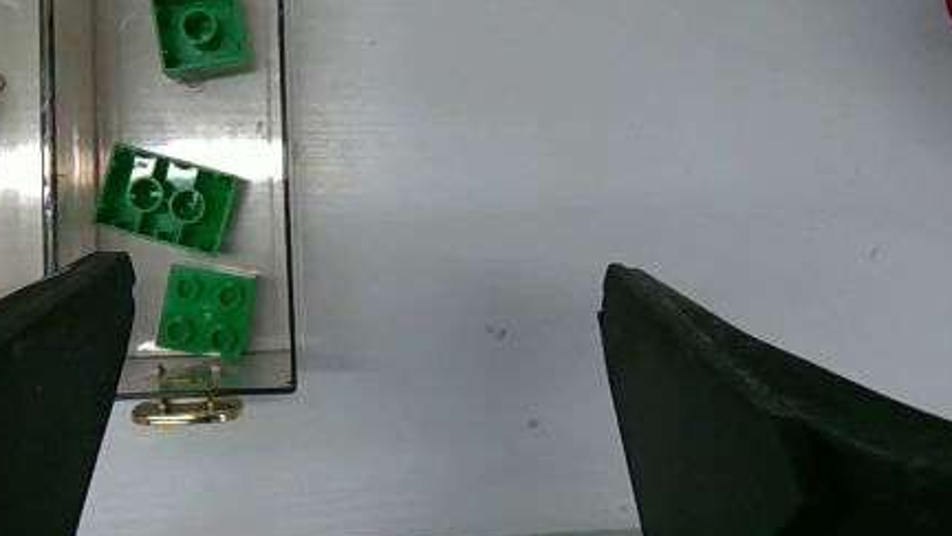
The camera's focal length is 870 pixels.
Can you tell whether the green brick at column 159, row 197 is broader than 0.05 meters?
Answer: No.
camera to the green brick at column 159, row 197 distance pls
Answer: 0.323 meters.
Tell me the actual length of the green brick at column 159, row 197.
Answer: 0.047 meters.
